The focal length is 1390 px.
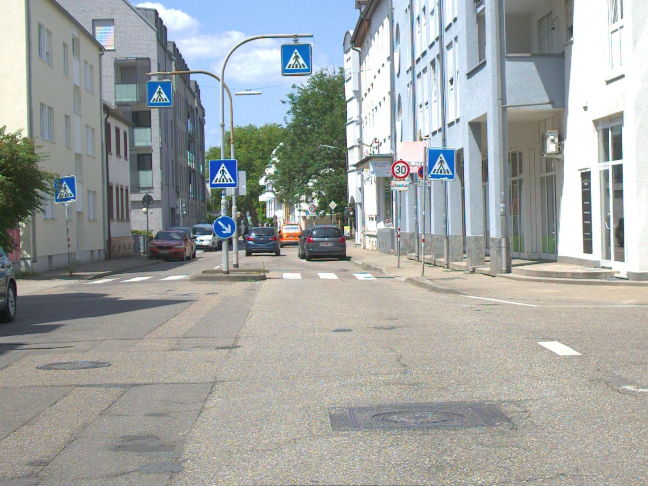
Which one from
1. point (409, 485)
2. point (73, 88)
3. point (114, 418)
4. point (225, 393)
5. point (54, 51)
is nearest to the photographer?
point (409, 485)

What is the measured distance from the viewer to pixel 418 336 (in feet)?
55.7

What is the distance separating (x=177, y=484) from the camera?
26.7 feet

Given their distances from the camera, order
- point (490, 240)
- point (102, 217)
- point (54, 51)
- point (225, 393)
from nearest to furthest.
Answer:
point (225, 393) < point (490, 240) < point (54, 51) < point (102, 217)

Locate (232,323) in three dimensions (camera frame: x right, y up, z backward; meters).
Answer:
(-1.32, -1.15, -20.05)

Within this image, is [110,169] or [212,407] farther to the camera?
[110,169]

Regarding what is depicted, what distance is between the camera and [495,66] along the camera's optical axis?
34.0 m

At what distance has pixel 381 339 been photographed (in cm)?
1666

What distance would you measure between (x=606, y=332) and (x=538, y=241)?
67.7 ft

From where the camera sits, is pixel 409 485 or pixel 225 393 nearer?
pixel 409 485

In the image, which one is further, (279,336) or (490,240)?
(490,240)

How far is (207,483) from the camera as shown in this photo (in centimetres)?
806

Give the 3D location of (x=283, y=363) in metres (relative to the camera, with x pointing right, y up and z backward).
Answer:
(-0.41, -1.23, -14.27)

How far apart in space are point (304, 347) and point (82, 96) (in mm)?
39956

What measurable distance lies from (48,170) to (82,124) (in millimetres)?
13323

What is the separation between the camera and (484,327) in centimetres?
1806

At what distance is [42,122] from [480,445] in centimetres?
3846

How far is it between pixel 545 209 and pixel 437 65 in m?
10.9

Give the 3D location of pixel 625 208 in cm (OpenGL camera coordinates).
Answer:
(627, 72, -2887)

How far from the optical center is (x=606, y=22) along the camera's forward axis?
29589 mm

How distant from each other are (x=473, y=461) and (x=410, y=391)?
336 centimetres

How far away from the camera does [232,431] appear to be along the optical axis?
392 inches

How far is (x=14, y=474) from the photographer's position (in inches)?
332
